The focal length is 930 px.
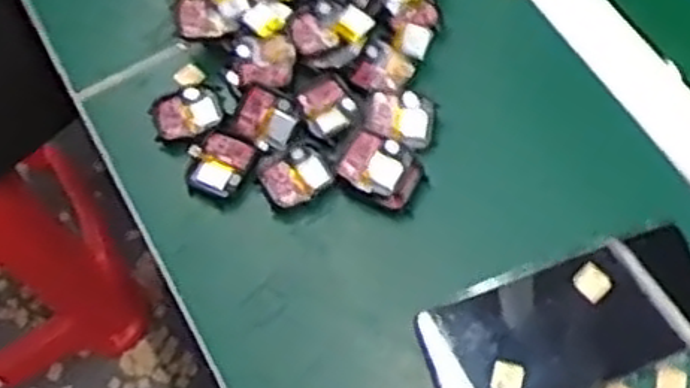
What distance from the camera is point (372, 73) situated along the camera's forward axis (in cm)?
60.8

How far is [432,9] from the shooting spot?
0.618 meters

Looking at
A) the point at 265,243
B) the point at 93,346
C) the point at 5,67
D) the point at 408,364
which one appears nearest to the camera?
the point at 408,364

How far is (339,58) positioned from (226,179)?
0.105m

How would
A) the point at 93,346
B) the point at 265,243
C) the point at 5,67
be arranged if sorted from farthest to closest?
the point at 93,346 → the point at 5,67 → the point at 265,243

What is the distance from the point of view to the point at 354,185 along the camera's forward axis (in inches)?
21.95

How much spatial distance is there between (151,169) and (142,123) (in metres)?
0.038

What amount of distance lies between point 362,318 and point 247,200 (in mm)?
108

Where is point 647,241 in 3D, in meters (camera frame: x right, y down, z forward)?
(0.174, 0.027, 0.523)

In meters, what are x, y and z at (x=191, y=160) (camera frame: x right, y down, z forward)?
(-0.095, -0.021, 0.590)

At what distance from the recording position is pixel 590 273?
1.698ft

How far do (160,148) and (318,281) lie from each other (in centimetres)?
13.8

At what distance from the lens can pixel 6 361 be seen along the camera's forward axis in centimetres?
114.5

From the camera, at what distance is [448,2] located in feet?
2.042

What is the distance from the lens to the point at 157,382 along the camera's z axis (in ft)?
4.306

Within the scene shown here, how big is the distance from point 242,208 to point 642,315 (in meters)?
0.248

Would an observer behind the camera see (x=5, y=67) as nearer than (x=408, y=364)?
No

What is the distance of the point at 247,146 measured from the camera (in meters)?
0.588

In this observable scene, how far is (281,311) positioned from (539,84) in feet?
0.716

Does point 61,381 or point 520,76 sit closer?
point 520,76

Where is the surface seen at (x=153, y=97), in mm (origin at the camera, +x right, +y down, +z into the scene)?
(-125, -63, 618)

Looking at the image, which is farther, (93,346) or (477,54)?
(93,346)

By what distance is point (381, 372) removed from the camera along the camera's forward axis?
20.54 inches
